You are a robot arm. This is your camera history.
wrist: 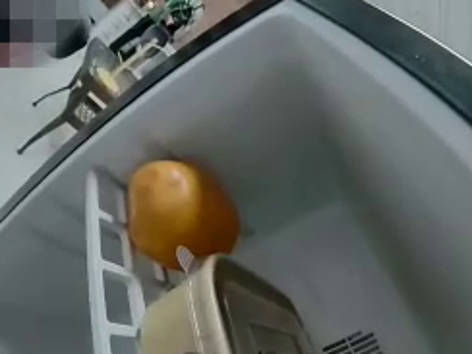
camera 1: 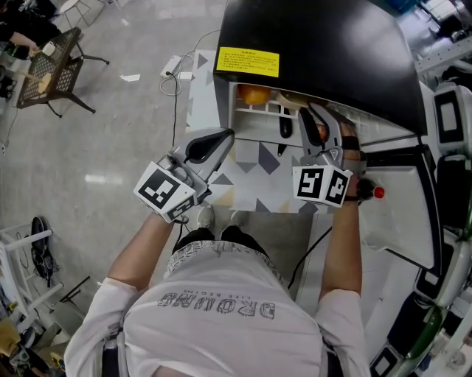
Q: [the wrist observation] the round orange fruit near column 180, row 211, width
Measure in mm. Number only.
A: 67
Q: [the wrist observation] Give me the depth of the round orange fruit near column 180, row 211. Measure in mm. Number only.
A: 161
